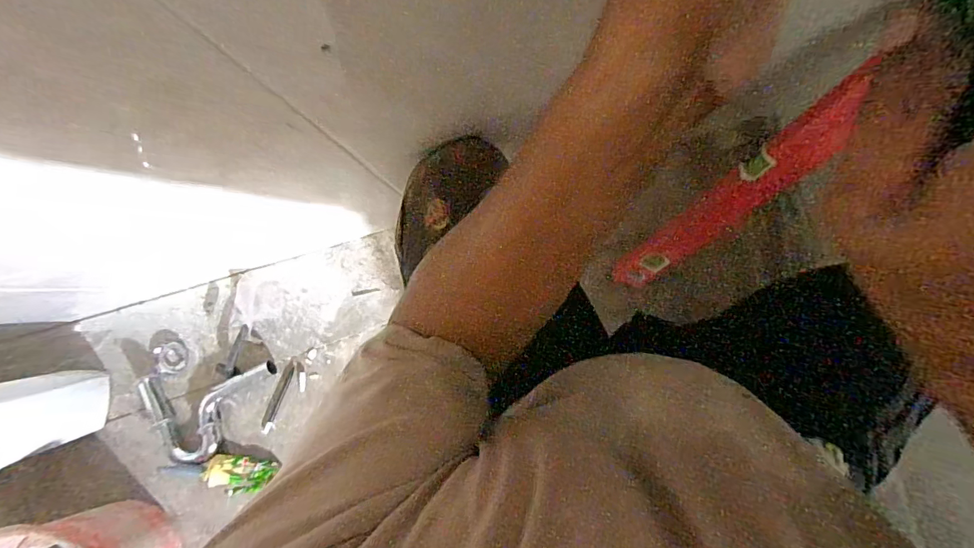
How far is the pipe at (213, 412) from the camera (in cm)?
81.7
